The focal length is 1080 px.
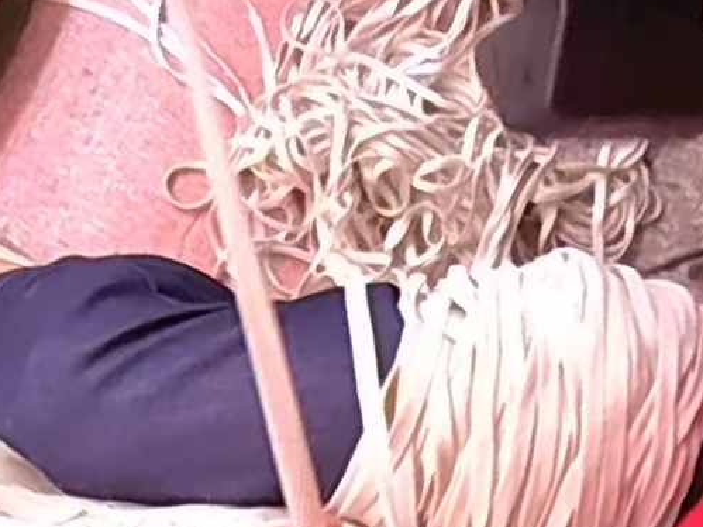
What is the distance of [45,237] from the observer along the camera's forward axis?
0.88 meters

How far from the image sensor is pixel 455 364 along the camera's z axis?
41.0 cm

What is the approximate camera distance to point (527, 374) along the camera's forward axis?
400 mm

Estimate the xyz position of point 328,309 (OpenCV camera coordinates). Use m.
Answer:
(-0.009, 0.019, 0.442)

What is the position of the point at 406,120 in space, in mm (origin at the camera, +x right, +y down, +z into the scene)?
(43, -113, 860)

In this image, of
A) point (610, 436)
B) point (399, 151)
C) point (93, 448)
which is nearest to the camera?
point (610, 436)

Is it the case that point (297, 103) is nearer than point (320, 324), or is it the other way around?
point (320, 324)

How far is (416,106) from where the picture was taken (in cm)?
87.1

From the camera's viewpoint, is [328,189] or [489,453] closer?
[489,453]

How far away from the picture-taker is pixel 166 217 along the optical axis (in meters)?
0.89

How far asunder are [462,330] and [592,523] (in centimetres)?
8.7

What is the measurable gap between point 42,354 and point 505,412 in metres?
0.19

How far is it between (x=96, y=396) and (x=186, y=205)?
471 millimetres

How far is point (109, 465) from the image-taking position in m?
0.43

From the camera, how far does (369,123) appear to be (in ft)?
2.76

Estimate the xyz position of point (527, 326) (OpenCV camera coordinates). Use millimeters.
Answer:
(67, 24, 412)

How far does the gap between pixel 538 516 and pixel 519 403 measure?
0.134 ft

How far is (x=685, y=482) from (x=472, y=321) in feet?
0.32

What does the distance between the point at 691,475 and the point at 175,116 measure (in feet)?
1.99

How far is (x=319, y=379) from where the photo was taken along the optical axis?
41.4cm

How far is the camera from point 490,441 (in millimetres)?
391

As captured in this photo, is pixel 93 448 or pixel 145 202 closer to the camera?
pixel 93 448

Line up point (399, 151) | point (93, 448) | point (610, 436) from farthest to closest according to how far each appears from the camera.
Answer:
point (399, 151)
point (93, 448)
point (610, 436)
